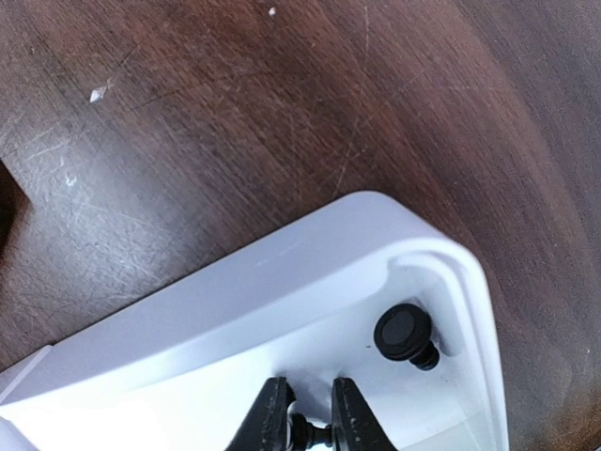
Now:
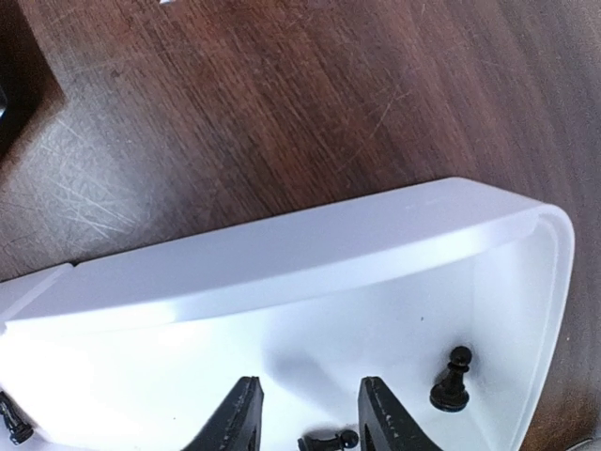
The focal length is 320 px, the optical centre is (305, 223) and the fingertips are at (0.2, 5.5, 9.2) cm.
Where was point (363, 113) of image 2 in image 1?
[316, 183]
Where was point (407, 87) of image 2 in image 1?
[361, 143]
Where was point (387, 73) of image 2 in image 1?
[335, 132]
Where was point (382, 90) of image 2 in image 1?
[333, 153]
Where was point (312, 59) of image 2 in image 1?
[249, 135]
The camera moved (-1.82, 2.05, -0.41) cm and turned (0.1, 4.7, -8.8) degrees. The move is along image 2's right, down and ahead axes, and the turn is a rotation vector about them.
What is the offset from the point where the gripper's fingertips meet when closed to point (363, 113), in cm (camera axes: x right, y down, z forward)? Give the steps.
Match in image 1: (316, 183)
Lens distortion: too large to triangulate
Depth by eye ≈ 8.3 cm
Right of the camera ≈ 1.6 cm
Down from the camera ≈ -3.0 cm
From the fingertips = (right, down, depth) - fingertips = (1.6, -3.0, 8.3) - (0.2, 5.5, 9.2) = (1.4, -8.5, -0.9) cm
Between the fingers? no
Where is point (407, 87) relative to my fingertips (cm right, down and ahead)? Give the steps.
Match in image 1: (361, 143)
Lens distortion: too large to triangulate
Depth by eye ≈ 8.1 cm
Right of the camera ≈ 2.9 cm
Down from the camera ≈ -3.8 cm
From the fingertips = (right, down, depth) - fingertips = (2.9, -3.8, 8.1) - (0.2, 5.5, 9.2) = (2.7, -9.3, -1.1) cm
Between the fingers? no
